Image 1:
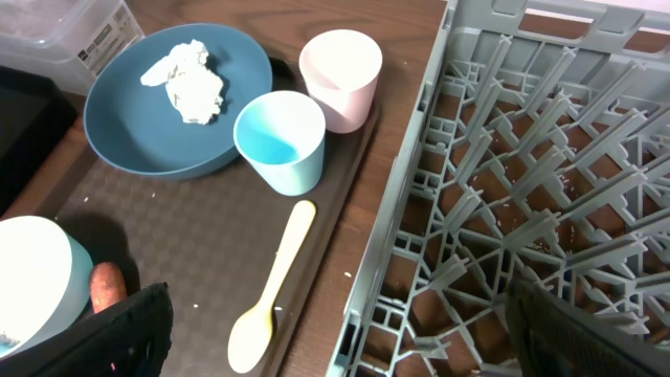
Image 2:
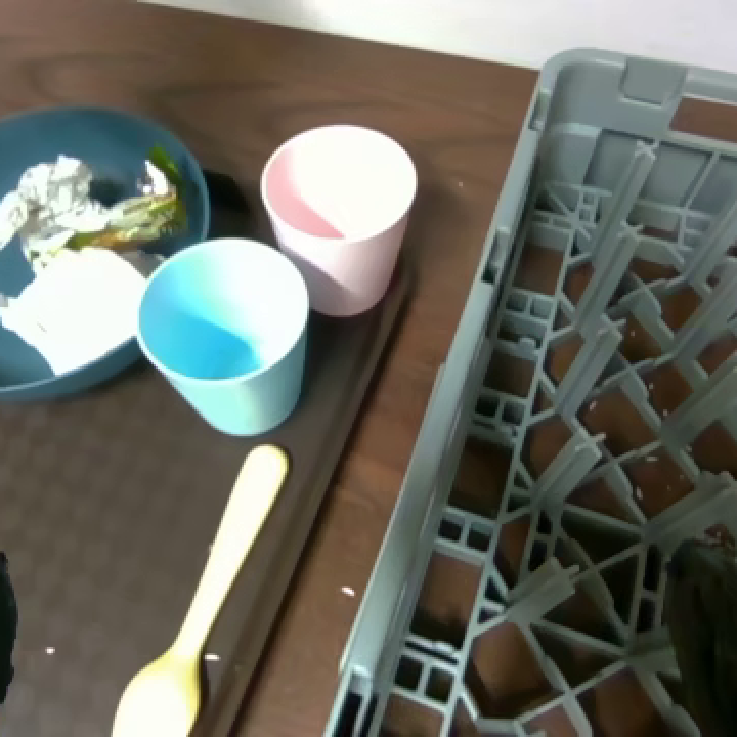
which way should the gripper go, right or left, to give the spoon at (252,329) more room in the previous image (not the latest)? right
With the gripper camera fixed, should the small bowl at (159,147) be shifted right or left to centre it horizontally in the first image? right
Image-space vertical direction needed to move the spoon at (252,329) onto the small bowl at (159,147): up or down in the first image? up
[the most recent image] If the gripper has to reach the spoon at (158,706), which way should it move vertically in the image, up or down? down
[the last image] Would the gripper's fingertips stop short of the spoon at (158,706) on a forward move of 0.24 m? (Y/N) N
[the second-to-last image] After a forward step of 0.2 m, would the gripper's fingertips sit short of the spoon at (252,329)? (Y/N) N
